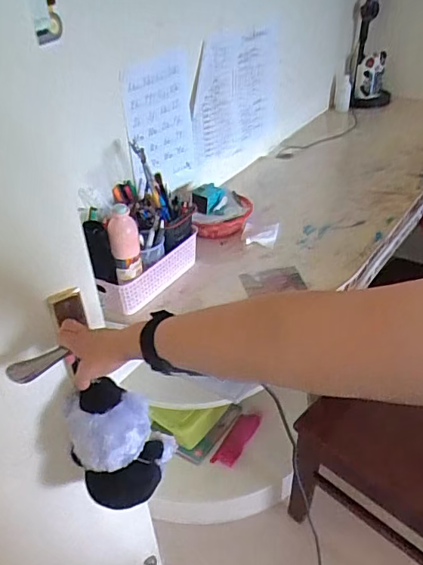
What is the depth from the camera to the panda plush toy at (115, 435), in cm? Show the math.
Edge pixels: (110, 378), (110, 509)
True size parallel to the image plane ≈ 21.1 cm
Size in pixels = 509 − 378 = 131 px
Focal length ≈ 490 px
Distance = focal length × true size / size in pixels = 490 × 21.1 / 131 = 78.9 cm
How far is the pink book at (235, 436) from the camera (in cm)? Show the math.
Edge pixels: (255, 412), (221, 464)
True size parallel to the image plane ≈ 19.4 cm
Size in pixels = √((255 − 221)² + (464 − 412)²) = 62 px
Distance = focal length × true size / size in pixels = 490 × 19.4 / 62 = 153.3 cm
